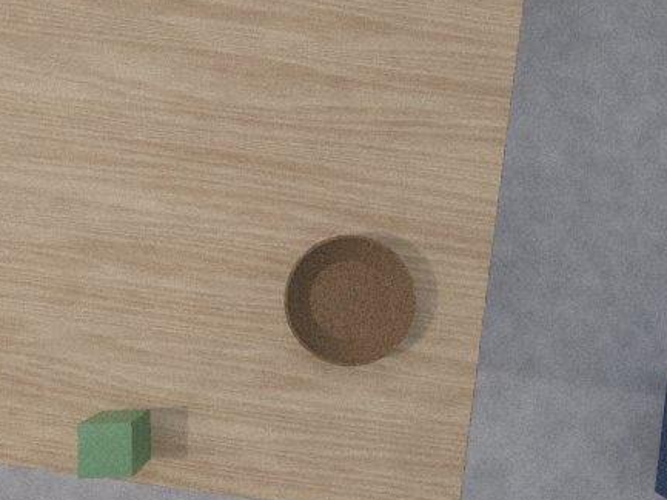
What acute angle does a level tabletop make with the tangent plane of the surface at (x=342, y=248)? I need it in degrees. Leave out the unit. 49
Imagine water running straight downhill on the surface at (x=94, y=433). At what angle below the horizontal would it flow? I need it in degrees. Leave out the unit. 0
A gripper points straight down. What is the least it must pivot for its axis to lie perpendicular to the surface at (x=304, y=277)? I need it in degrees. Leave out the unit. 48
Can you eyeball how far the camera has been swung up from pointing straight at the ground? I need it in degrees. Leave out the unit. 4
